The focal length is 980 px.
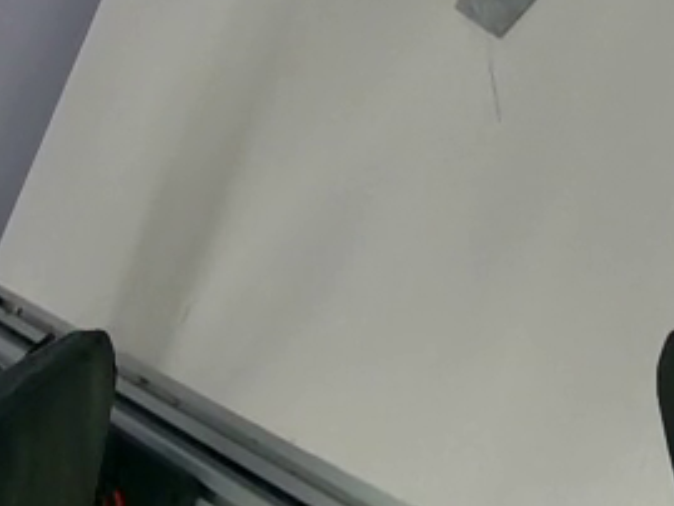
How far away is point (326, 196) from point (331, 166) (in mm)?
21

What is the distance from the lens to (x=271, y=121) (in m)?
0.696

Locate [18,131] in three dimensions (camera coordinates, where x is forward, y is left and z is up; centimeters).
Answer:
(93.1, 29.6, 11.4)

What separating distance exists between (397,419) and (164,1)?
0.455 m

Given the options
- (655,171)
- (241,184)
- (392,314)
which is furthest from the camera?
(241,184)

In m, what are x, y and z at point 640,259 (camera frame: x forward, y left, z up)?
(0.479, -0.150, -0.003)

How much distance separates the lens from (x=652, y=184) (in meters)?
0.486

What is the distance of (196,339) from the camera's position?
0.682 metres

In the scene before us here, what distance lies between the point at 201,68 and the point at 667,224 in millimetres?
420

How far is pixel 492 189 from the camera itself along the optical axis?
21.70 inches

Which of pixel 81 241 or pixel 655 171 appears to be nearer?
pixel 655 171

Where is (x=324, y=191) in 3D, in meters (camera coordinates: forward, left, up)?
(0.640, 0.007, 0.040)

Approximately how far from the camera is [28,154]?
0.945 m

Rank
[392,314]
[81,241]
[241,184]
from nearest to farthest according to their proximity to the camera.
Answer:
[392,314], [241,184], [81,241]

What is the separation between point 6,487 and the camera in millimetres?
110

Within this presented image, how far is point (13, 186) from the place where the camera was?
94.3cm

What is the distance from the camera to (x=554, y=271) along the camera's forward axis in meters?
0.509

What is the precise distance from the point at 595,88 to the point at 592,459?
197mm

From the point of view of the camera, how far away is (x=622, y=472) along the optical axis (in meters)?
0.456

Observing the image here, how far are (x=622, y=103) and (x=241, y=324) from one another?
0.288m

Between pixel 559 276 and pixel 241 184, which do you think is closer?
pixel 559 276

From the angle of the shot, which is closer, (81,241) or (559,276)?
(559,276)

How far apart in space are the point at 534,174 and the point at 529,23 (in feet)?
0.316
